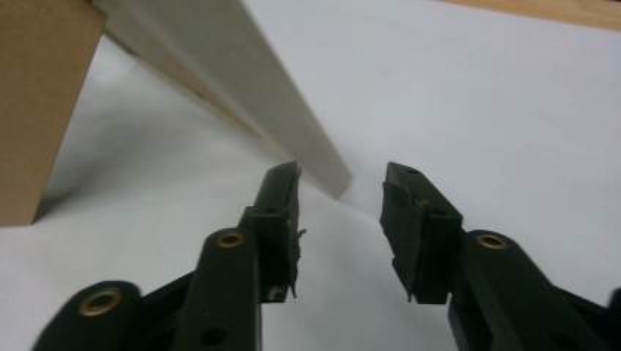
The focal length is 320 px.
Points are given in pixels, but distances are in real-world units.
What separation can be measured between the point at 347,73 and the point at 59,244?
9.33 inches

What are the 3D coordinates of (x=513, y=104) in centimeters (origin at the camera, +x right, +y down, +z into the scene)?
(14.5, -5.0, 22.5)

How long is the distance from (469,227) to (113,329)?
17.3 centimetres

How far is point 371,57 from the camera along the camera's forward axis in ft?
0.90

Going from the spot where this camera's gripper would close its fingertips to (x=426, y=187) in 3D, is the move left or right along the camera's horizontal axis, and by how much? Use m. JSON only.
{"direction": "right", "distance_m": 0.023}

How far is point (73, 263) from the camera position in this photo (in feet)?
0.61

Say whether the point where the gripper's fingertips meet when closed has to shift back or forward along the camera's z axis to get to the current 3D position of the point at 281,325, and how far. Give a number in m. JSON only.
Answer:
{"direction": "forward", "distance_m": 0.043}

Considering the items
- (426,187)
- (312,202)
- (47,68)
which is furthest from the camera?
(312,202)

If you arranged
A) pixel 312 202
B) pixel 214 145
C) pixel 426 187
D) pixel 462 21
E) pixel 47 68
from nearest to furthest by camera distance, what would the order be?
pixel 426 187
pixel 47 68
pixel 312 202
pixel 214 145
pixel 462 21

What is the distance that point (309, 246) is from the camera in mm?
178

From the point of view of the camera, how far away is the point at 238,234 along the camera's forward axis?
0.230ft

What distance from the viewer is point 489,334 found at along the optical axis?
2.42 inches

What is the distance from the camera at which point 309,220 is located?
0.19 metres

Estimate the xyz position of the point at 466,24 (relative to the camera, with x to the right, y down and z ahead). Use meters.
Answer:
(0.144, -0.139, 0.290)

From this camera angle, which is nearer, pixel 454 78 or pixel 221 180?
pixel 221 180

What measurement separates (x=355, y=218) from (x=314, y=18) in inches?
9.17

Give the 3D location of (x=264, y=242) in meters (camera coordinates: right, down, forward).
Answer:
(-0.011, 0.016, 0.074)

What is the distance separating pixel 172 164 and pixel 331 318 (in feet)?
0.49

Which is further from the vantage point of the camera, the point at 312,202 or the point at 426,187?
the point at 312,202

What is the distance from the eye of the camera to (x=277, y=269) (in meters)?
0.07

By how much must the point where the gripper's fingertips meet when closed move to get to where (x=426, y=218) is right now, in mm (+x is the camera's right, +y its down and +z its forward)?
(19, 4, -37)

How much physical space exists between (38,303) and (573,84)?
373 millimetres

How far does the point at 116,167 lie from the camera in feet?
0.75

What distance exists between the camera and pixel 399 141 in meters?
0.22

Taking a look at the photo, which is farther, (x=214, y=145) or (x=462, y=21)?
(x=462, y=21)

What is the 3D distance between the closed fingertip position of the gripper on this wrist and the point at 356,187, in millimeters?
88

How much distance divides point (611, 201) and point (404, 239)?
168 millimetres
